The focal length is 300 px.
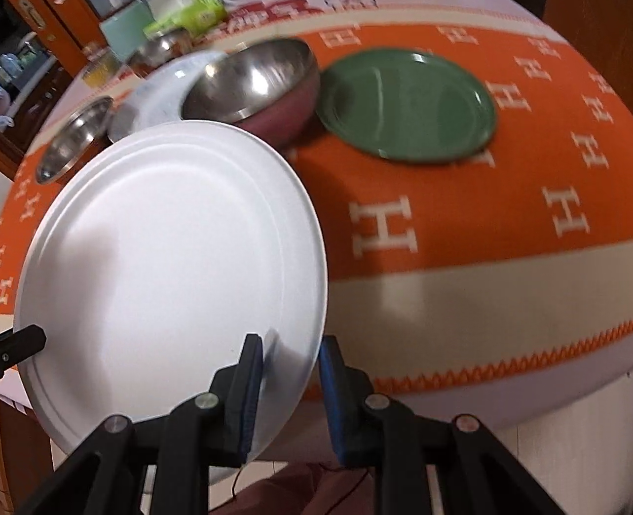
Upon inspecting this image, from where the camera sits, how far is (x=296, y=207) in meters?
0.137

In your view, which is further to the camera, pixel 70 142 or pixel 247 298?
pixel 70 142

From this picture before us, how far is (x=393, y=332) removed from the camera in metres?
0.187

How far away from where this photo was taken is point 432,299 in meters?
0.191

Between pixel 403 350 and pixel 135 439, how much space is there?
161mm

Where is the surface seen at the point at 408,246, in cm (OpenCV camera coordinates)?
(6.6, -0.8, 20.8)

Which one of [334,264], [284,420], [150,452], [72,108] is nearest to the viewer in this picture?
[150,452]

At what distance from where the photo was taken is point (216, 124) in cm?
15.9

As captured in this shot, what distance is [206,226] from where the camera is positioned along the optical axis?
15.6 cm

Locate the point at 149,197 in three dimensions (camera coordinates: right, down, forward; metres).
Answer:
(-0.102, -0.038, 0.163)

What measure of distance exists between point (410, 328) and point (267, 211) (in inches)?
4.59

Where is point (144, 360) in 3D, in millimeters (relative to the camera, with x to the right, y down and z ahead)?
(-94, 57, 140)

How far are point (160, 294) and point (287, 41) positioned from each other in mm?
250

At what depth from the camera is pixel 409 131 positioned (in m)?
0.243

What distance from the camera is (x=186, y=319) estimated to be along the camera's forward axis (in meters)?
0.145

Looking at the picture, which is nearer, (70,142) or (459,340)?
(459,340)

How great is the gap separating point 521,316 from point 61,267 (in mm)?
326

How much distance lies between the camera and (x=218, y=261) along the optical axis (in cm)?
15.1

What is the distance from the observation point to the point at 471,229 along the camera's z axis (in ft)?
0.675

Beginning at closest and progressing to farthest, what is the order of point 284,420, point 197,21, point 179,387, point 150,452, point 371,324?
point 150,452
point 284,420
point 179,387
point 371,324
point 197,21

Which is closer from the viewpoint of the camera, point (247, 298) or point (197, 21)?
point (247, 298)

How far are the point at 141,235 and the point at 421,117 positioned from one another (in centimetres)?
25.0

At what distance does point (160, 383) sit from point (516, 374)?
22.2 cm
